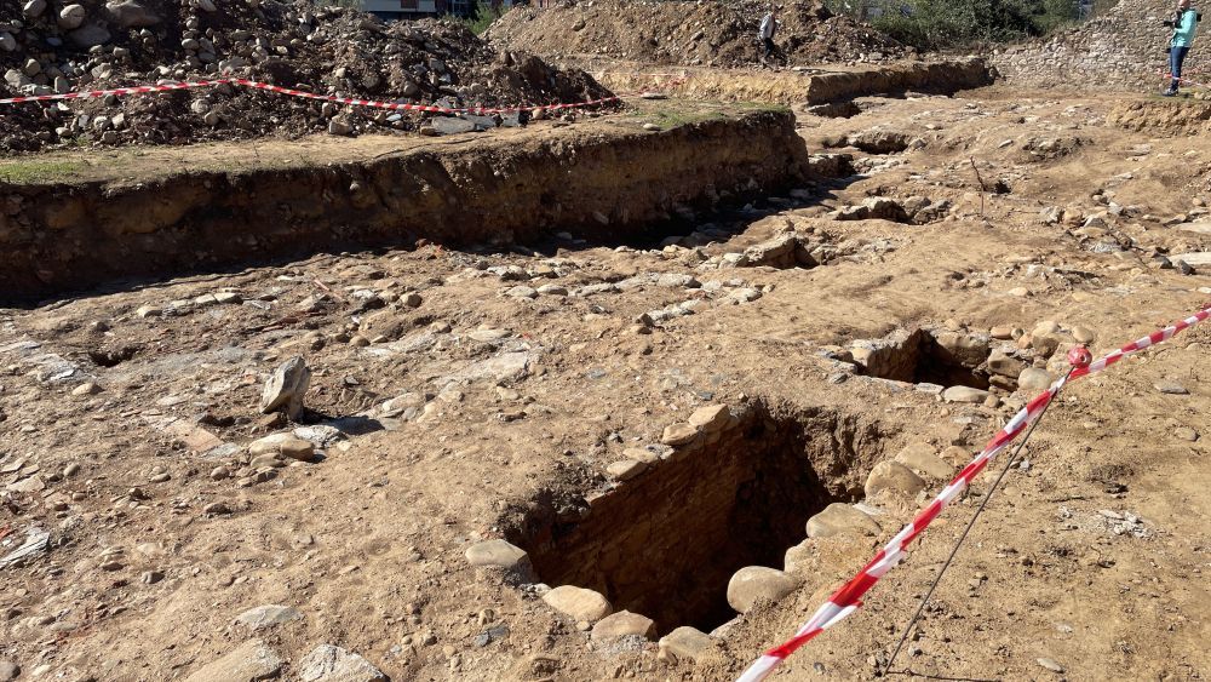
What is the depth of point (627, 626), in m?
2.730
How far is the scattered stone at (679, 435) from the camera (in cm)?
399.0
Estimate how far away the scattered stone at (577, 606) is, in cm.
286.5
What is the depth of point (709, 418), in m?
4.129
